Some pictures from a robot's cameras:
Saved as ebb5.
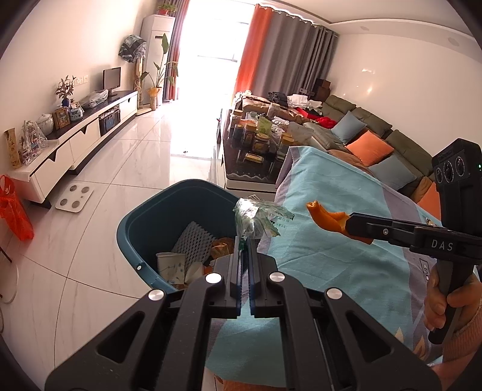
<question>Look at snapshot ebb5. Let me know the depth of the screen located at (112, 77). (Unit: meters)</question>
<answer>roughly 1.477 m</answer>
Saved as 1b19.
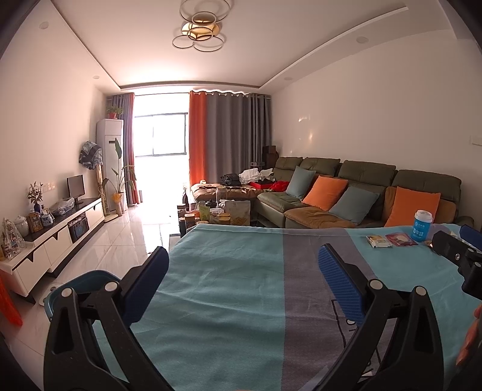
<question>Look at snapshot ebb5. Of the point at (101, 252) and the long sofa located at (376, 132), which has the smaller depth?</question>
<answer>the point at (101, 252)</answer>
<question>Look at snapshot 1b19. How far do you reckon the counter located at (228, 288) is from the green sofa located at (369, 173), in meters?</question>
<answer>roughly 1.658 m</answer>
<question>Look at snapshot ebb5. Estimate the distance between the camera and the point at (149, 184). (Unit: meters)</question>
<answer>roughly 1.174 m</answer>
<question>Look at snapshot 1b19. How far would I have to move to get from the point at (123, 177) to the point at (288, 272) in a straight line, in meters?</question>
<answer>roughly 3.270 m</answer>
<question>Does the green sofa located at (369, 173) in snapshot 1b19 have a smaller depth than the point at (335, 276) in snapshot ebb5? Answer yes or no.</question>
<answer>no</answer>
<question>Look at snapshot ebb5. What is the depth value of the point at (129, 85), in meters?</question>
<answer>roughly 1.972 m</answer>
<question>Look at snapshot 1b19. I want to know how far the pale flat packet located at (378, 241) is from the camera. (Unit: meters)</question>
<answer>roughly 0.313 m</answer>
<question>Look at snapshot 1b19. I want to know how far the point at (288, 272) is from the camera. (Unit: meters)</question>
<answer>roughly 0.266 m</answer>
